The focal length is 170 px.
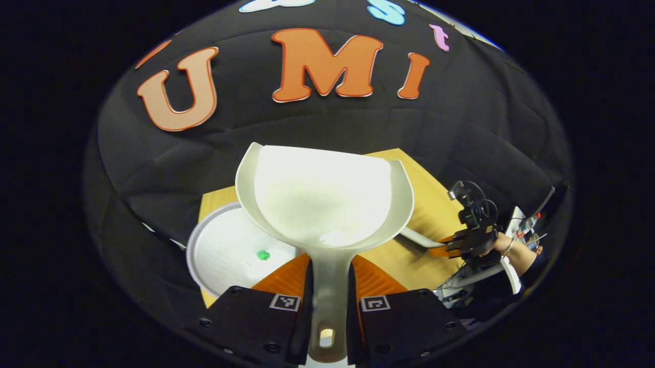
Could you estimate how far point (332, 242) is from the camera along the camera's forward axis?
0.15 metres

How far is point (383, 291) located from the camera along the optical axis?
7.3 cm

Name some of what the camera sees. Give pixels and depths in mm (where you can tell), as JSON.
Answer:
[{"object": "small green scrap", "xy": [263, 255]}, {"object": "broom handle", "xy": [417, 237]}, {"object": "pale dustpan", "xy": [327, 200], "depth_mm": 171}, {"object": "black cloth booth wall", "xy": [332, 128]}, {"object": "white garbage bin", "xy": [225, 250]}]

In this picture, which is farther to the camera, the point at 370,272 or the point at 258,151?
the point at 258,151

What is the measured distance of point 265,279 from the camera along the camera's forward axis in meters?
0.09

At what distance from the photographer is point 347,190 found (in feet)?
0.58

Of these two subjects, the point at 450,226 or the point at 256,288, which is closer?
the point at 256,288

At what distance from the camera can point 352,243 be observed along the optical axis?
151 mm

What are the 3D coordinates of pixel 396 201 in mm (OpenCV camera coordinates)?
(77, 19, 169)

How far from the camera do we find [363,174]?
18.6 centimetres

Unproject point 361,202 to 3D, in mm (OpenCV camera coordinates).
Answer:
(38, 20, 174)

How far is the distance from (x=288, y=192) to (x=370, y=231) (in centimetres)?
9.7

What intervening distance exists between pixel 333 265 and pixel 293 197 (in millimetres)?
89

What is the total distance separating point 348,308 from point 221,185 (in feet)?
2.34

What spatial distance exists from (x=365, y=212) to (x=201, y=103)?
0.55 m

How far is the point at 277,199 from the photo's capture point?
0.16m

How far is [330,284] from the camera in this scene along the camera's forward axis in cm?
9.1

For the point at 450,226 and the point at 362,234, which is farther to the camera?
the point at 450,226
